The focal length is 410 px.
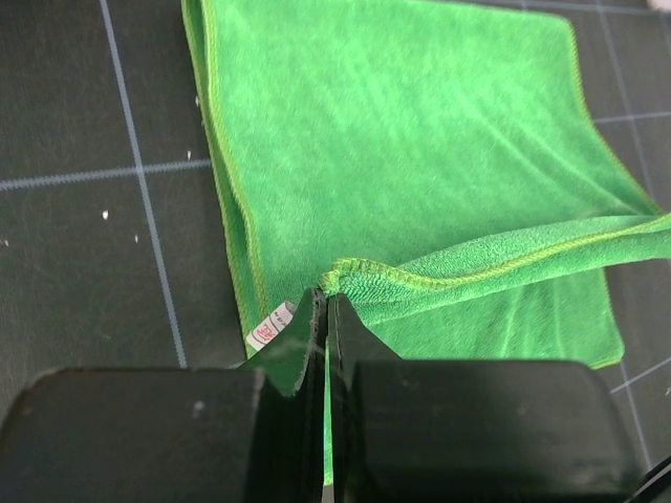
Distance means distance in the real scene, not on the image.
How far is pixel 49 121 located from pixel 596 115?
40.6cm

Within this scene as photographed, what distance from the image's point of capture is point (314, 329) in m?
0.104

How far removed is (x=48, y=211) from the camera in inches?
7.32

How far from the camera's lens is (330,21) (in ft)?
0.851

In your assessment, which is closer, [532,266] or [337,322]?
[337,322]

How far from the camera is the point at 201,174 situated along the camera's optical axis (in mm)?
216

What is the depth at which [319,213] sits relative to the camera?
9.07 inches

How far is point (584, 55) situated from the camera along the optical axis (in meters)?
0.365

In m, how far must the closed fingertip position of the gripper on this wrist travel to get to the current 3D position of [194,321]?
0.088

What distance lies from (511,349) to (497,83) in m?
0.195

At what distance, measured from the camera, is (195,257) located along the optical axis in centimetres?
20.9

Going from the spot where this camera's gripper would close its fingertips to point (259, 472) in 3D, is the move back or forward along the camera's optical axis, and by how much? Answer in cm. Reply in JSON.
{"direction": "back", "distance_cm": 11.4}

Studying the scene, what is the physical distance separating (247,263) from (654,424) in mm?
353

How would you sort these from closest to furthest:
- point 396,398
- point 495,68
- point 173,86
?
point 396,398 < point 173,86 < point 495,68

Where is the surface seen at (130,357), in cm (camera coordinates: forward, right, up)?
(19.1, -9.6, -4.9)

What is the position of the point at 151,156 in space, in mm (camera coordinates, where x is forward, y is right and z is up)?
(207, -94, 49)

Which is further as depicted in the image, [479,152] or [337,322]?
[479,152]

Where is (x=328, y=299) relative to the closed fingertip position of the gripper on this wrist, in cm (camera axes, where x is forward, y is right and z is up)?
(-1.2, 0.1, 0.3)

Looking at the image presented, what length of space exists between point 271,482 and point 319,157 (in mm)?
212

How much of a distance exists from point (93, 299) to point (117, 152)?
0.072 m

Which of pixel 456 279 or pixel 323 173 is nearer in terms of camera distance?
pixel 456 279

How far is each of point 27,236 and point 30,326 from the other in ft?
0.131

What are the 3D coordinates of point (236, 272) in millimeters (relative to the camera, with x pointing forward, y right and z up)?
(215, -52, -10)

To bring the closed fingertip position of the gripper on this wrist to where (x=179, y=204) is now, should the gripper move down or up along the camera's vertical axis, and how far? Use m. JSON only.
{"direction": "up", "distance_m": 0.043}

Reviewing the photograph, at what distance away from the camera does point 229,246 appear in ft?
0.708

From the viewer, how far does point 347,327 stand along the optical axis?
0.106m

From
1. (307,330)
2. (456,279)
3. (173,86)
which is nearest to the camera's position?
(307,330)
